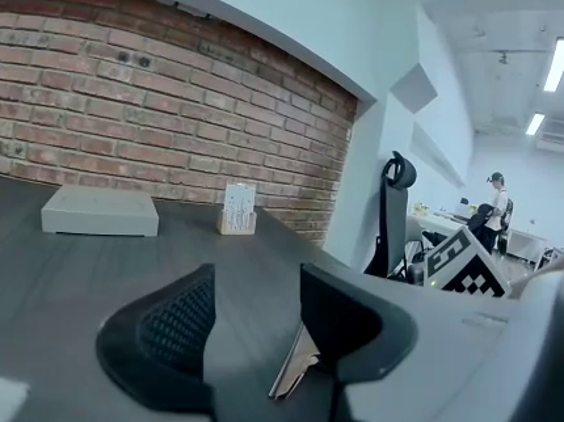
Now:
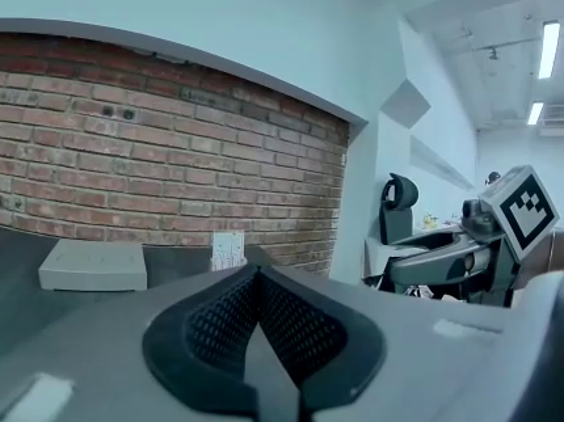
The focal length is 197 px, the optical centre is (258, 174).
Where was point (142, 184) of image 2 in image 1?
[152, 134]
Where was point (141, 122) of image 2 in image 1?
[156, 71]
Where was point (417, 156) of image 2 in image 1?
[417, 144]
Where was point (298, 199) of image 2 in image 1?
[302, 167]
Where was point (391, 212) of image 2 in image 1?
[390, 189]
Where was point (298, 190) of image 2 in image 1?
[303, 158]
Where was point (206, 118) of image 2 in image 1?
[222, 74]
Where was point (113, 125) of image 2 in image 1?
[128, 71]
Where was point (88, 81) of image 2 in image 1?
[105, 26]
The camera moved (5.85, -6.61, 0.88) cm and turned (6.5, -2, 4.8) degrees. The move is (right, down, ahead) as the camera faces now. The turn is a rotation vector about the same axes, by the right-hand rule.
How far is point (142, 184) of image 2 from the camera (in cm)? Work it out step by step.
Match in image 1: (152, 134)
Lens distortion: too large to triangulate
Estimated depth ≈ 60.6 cm
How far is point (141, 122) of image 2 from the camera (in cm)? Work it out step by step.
Match in image 1: (156, 71)
Lens distortion: too large to triangulate
Estimated depth ≈ 59.2 cm
